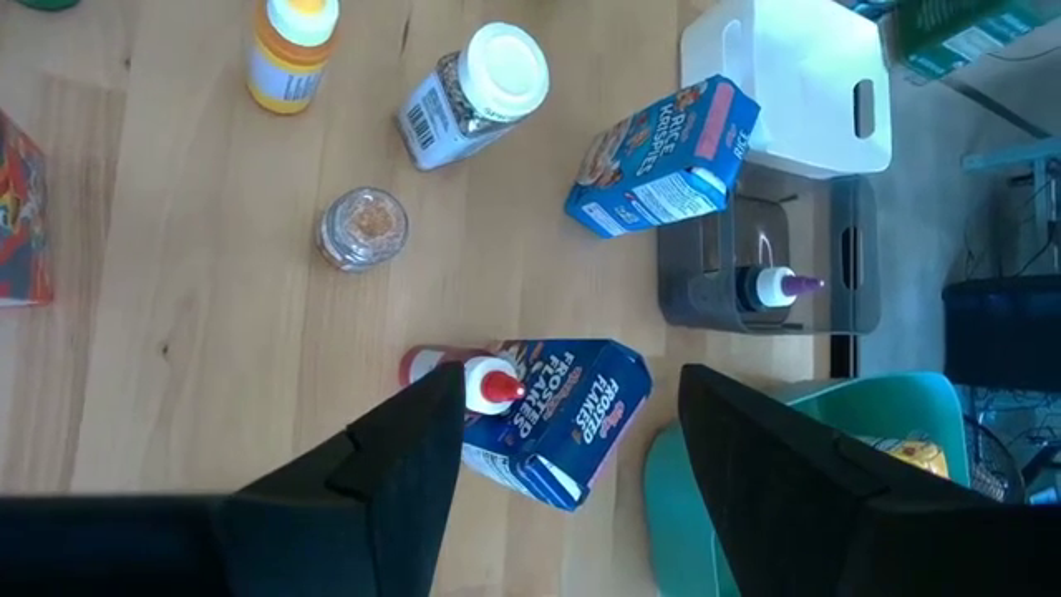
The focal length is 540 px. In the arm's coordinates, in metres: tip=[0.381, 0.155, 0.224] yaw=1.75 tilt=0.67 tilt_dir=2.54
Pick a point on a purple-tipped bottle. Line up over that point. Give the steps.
Purple-tipped bottle: pixel (771, 287)
Going straight down, the gripper lands at: (348, 360)
Offset right in the picture ≈ 0.262 m
Offset up in the picture ≈ 0.051 m
Picture right, in the arm's axes = (cos(yaw), sin(yaw)) = (cos(1.75), sin(1.75)) = (-0.178, 0.984)
Picture up, in the arm's axes = (-sin(yaw), cos(yaw)) = (-0.984, -0.178)
Move = offset right × picture right + offset up × picture up = 0.262 × (-0.178, 0.984) + 0.051 × (-0.984, -0.178) = (-0.097, 0.249) m
Target = tip + move = (0.381, 0.155) + (-0.097, 0.249) = (0.284, 0.404) m
Length of the move = √((-0.097)² + 0.249²) = 0.267 m
Lined up to begin with (within 0.02 m)? 0.267 ≥ 0.02, so no
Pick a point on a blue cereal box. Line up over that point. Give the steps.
Blue cereal box: pixel (660, 163)
Going straight down, the gripper lands at: (348, 360)
Offset right in the picture ≈ 0.159 m
Offset up in the picture ≈ 0.119 m
Picture right, in the arm's axes = (cos(yaw), sin(yaw)) = (cos(1.75), sin(1.75)) = (-0.178, 0.984)
Picture up, in the arm's axes = (-sin(yaw), cos(yaw)) = (-0.984, -0.178)
Move = offset right × picture right + offset up × picture up = 0.159 × (-0.178, 0.984) + 0.119 × (-0.984, -0.178) = (-0.145, 0.135) m
Target = tip + move = (0.381, 0.155) + (-0.145, 0.135) = (0.236, 0.290) m
Length of the move = √((-0.145)² + 0.135²) = 0.198 m
Lined up to begin with (within 0.02 m)? 0.198 ≥ 0.02, so no
